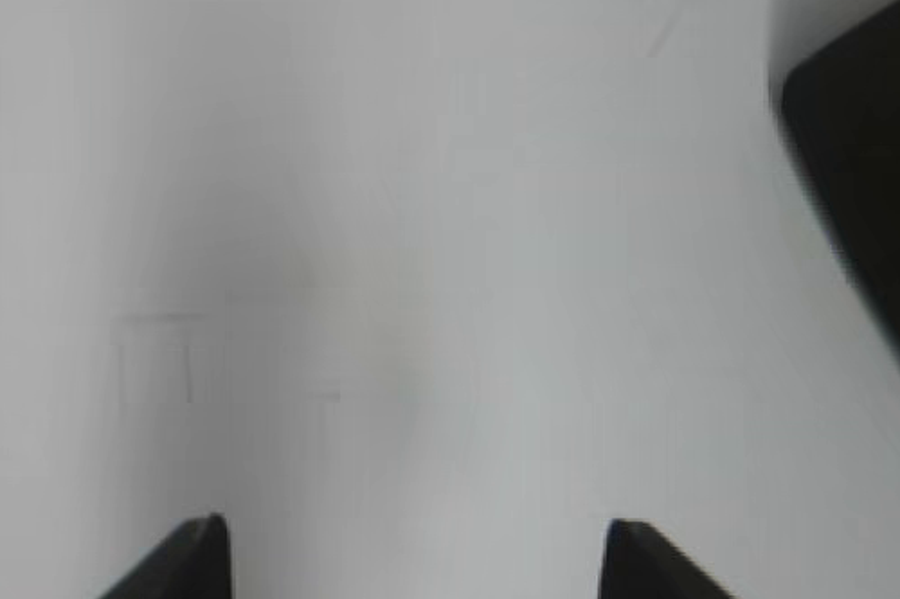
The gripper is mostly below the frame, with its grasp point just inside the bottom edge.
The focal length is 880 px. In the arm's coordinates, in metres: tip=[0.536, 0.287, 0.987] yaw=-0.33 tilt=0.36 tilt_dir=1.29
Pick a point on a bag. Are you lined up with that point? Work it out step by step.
Bag: at (891, 177)
Where the gripper would land: (421, 435)
Offset right in the image ≈ 0.170 m
Offset up in the image ≈ 0.097 m
Image right, in the arm's axes = (cos(yaw), sin(yaw)) = (cos(-0.33), sin(-0.33)) = (0.946, -0.324)
Image up, in the arm's axes = (-sin(yaw), cos(yaw)) = (0.324, 0.946)
Move = offset right × image right + offset up × image up = 0.170 × (0.946, -0.324) + 0.097 × (0.324, 0.946) = (0.192, 0.037) m
New position = tip + move = (0.536, 0.287) + (0.192, 0.037) = (0.728, 0.324) m
Length of the move = √(0.192² + 0.037²) = 0.196 m
Lined up (within 0.02 m)? 0.196 ≥ 0.02, so no
